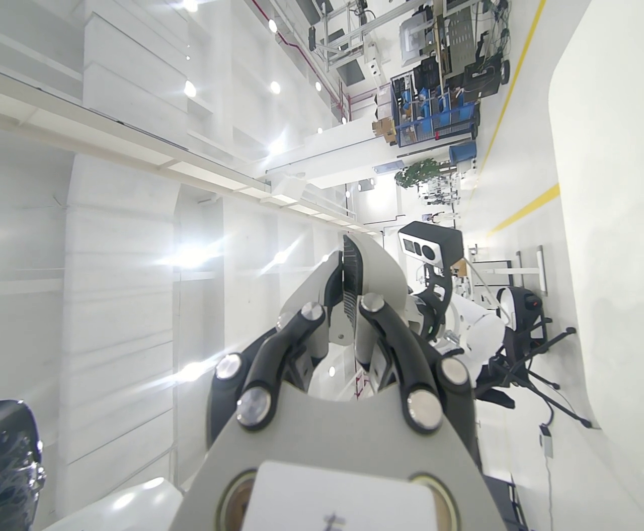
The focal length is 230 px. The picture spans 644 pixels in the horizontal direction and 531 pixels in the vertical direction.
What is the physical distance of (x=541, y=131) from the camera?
1983 millimetres

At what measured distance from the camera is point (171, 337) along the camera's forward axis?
4148 mm

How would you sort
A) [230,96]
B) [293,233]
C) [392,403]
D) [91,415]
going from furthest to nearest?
[293,233]
[230,96]
[91,415]
[392,403]

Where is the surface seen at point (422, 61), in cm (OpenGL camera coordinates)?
(131.1, 303.0, -363.0)

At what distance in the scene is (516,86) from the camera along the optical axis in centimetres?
242.8

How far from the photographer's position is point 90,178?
352.5 centimetres

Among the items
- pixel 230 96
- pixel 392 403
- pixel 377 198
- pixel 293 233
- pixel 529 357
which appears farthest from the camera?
pixel 377 198

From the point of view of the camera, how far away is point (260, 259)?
568.8cm

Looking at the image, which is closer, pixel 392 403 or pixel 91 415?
pixel 392 403

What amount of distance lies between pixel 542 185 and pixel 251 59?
654.9 cm

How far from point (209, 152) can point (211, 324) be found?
11.864ft

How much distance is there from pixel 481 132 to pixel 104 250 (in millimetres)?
6701

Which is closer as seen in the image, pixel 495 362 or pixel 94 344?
pixel 495 362

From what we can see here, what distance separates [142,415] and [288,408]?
220.90 inches

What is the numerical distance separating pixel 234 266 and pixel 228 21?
5.22m

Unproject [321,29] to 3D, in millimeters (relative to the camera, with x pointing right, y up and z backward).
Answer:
(-320, 3456, -3543)

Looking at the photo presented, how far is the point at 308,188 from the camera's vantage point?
264.75 inches

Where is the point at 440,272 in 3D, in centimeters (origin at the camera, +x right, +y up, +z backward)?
(11.8, -2.9, -26.7)

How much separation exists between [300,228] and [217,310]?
3234 mm

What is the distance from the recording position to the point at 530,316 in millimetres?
2163

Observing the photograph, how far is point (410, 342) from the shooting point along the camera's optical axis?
74mm

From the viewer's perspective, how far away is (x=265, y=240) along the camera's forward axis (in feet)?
19.45

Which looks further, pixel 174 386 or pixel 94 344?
pixel 174 386
